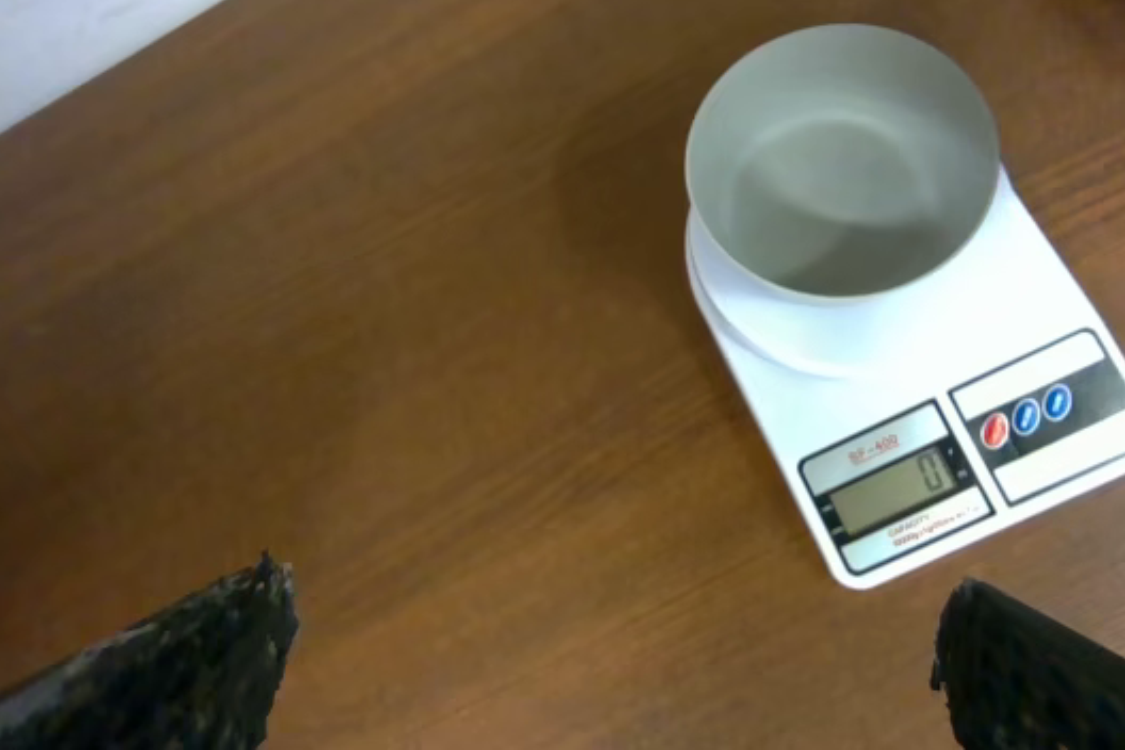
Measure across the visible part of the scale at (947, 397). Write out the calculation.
Actual span ~ 15.2 cm
Edges: (757, 416), (1064, 268)
Span in pixels = sqrt((1064 - 757)**2 + (416 - 268)**2) = 341 px
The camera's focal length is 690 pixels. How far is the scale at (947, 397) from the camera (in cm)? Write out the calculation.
Depth = focal length * actual span / span in pixels = 690 * 15.2 / 341 = 30.8 cm
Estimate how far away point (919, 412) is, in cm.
30.6
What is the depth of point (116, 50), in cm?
47.4
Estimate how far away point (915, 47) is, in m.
0.28
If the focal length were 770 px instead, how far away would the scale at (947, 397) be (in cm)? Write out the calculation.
Depth = focal length * actual span / span in pixels = 770 * 15.2 / 341 = 34.3 cm
